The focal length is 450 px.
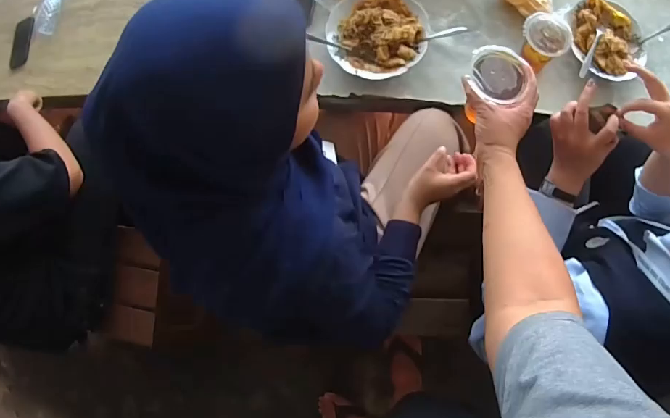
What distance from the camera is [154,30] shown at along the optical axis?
1.069 ft

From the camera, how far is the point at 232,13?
1.047 ft

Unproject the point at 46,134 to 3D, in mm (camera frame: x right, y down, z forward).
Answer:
(-627, -147, 803)

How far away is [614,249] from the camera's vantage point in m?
0.573

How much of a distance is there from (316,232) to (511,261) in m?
0.221

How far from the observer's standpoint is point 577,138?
559 mm

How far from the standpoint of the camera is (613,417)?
0.688ft

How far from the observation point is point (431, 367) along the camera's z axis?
4.379 feet

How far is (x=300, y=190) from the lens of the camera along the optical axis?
0.524m

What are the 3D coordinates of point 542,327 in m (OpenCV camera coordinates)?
(0.175, 0.105, 0.346)

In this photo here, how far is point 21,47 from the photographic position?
961 mm

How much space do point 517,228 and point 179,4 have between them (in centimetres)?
41.4

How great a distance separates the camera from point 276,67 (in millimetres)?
339

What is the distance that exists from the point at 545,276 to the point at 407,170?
39.8 centimetres

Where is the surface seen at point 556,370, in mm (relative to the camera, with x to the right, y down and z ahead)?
(155, 119, 278)
